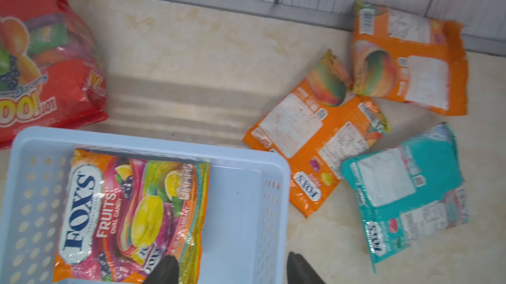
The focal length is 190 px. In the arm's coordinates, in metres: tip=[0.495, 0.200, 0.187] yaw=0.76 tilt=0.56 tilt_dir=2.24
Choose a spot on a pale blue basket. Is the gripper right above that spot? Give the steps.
Pale blue basket: at (244, 232)
Going straight down, the gripper lands at: (227, 201)
Error right in the picture ≈ 0.022 m
Error up in the picture ≈ -0.036 m
Picture right, in the arm's axes = (cos(yaw), sin(yaw)) = (cos(0.76), sin(0.76)) = (0.725, 0.689)
Picture up, in the arm's axes = (-sin(yaw), cos(yaw)) = (-0.689, 0.725)
Move = error right × picture right + error up × picture up = 0.022 × (0.725, 0.689) + (-0.036) × (-0.689, 0.725) = (0.041, -0.011) m
Goal = tip + move = (0.495, 0.200) + (0.041, -0.011) = (0.536, 0.189) m
Distance to move = √(0.041² + (-0.011)²) = 0.042 m
Lined up (within 0.02 m)? 0.042 ≥ 0.02, so no
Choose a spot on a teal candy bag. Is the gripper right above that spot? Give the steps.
Teal candy bag: at (406, 180)
Going straight down, the gripper lands at: (227, 201)
Error right in the picture ≈ 0.227 m
Error up in the picture ≈ 0.028 m
Picture right, in the arm's axes = (cos(yaw), sin(yaw)) = (cos(0.76), sin(0.76)) = (0.725, 0.689)
Picture up, in the arm's axes = (-sin(yaw), cos(yaw)) = (-0.689, 0.725)
Move = error right × picture right + error up × picture up = 0.227 × (0.725, 0.689) + 0.028 × (-0.689, 0.725) = (0.145, 0.177) m
Goal = tip + move = (0.495, 0.200) + (0.145, 0.177) = (0.640, 0.377) m
Distance to move = √(0.145² + 0.177²) = 0.229 m
Lined up (within 0.02 m)? 0.229 ≥ 0.02, so no
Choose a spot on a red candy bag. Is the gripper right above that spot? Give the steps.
Red candy bag: at (31, 76)
Going straight down, the gripper lands at: (227, 201)
Error right in the picture ≈ -0.211 m
Error up in the picture ≈ 0.130 m
Picture right, in the arm's axes = (cos(yaw), sin(yaw)) = (cos(0.76), sin(0.76)) = (0.725, 0.689)
Picture up, in the arm's axes = (-sin(yaw), cos(yaw)) = (-0.689, 0.725)
Move = error right × picture right + error up × picture up = -0.211 × (0.725, 0.689) + 0.130 × (-0.689, 0.725) = (-0.243, -0.051) m
Goal = tip + move = (0.495, 0.200) + (-0.243, -0.051) = (0.252, 0.149) m
Distance to move = √((-0.243)² + (-0.051)²) = 0.248 m
Lined up (within 0.02 m)? 0.248 ≥ 0.02, so no
